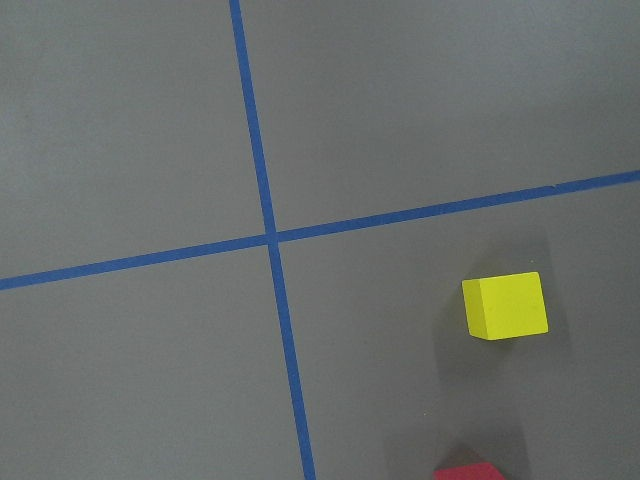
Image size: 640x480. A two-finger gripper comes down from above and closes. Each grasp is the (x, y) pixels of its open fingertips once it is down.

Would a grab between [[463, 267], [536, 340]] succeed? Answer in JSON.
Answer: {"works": true}

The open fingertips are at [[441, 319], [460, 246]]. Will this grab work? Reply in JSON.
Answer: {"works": false, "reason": "slips"}

